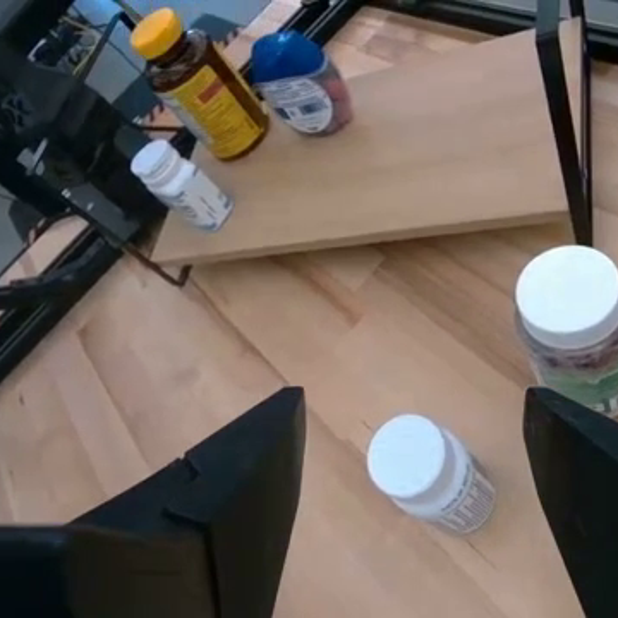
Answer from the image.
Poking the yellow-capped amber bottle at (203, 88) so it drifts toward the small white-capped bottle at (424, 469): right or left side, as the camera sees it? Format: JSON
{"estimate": "left"}
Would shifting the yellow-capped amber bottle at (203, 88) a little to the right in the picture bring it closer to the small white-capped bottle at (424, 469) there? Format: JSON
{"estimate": "yes"}
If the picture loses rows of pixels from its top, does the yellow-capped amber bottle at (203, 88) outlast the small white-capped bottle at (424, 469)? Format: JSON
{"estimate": "no"}
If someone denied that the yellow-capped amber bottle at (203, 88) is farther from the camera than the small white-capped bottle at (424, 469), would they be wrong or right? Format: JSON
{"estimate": "wrong"}
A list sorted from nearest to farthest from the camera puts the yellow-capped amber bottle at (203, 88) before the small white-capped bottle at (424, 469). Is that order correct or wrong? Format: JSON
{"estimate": "wrong"}
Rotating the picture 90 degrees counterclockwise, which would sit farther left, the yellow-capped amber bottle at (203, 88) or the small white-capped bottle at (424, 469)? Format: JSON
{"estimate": "the yellow-capped amber bottle"}
